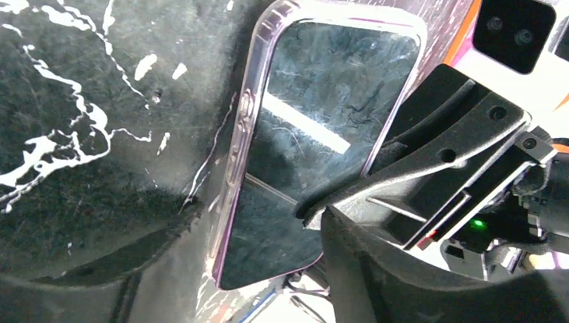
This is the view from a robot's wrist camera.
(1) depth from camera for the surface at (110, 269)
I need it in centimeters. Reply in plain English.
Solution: From the viewpoint of this photo, the surface at (110, 269) is 7.0 cm away.
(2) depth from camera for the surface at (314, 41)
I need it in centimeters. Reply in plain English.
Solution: From the viewpoint of this photo, the surface at (314, 41) is 10.7 cm away.
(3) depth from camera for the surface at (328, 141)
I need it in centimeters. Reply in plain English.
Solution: From the viewpoint of this photo, the surface at (328, 141) is 14.3 cm away.
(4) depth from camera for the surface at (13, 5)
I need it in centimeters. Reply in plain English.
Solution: From the viewpoint of this photo, the surface at (13, 5) is 5.1 cm away.
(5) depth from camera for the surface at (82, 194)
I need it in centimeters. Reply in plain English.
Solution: From the viewpoint of this photo, the surface at (82, 194) is 8.6 cm away.
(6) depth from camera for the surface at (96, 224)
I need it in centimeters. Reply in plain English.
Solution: From the viewpoint of this photo, the surface at (96, 224) is 9.7 cm away.
